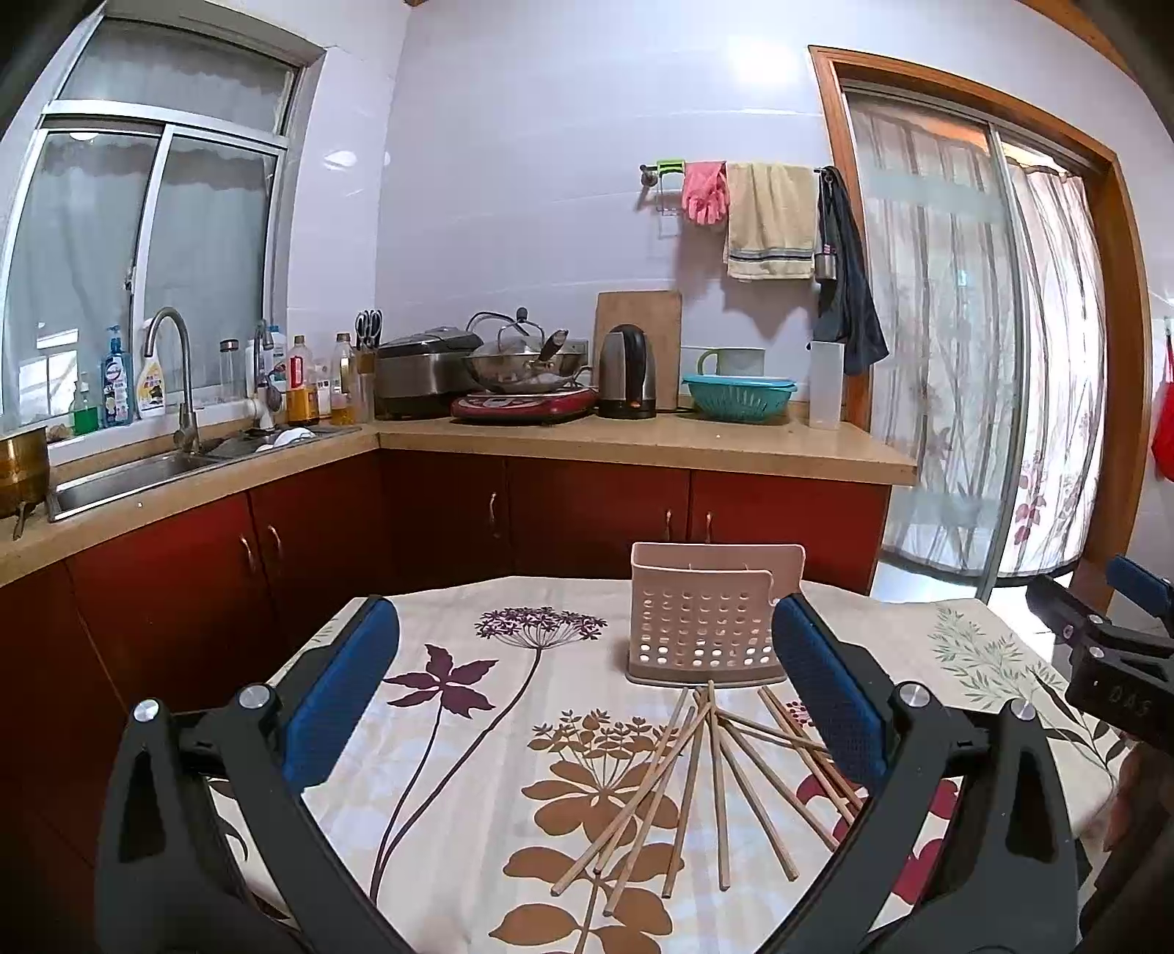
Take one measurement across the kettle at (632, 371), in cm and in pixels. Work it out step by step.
Real size: about 14.0 cm
Edge pixels: (598, 371), (654, 371)
Apparent size = 654 - 598 = 56 px
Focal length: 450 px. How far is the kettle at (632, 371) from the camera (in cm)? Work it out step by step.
Depth = focal length * real size / apparent size = 450 * 14.0 / 56 = 112.5 cm
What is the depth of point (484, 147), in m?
1.313
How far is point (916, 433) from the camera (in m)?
1.247
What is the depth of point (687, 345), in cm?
127.6
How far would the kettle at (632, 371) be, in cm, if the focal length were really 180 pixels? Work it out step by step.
Depth = focal length * real size / apparent size = 180 * 14.0 / 56 = 45.0 cm
